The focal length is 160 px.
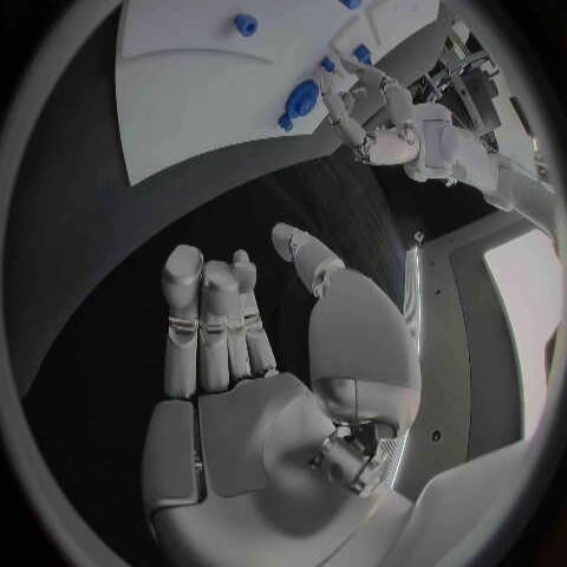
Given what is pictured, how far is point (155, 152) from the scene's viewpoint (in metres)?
0.106

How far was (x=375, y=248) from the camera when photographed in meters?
1.522

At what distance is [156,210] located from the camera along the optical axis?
18.8cm

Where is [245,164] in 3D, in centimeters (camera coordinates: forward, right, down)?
(29.0, -7.3, -19.5)

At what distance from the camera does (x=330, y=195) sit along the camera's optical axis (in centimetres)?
135.6

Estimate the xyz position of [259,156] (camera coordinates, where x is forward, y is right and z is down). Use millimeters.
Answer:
(302, -46, -219)

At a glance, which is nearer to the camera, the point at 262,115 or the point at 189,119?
the point at 189,119

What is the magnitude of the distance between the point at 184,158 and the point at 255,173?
231mm

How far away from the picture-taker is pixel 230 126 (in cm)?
15.8

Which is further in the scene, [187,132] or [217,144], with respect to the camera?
[217,144]

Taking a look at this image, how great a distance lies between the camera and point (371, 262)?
1419 millimetres

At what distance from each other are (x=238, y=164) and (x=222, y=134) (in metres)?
0.120

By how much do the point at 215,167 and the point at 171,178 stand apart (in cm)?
8.1

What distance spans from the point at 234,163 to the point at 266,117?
103 mm

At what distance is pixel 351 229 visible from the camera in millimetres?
1378

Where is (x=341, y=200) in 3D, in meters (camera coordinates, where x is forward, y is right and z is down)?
(1.438, 0.616, -0.656)

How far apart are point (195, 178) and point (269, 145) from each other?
0.571 feet

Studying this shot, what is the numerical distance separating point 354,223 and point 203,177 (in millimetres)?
1526

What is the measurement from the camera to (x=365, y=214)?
5.302 ft

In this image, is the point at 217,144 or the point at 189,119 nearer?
the point at 189,119

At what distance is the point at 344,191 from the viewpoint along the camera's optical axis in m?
1.511
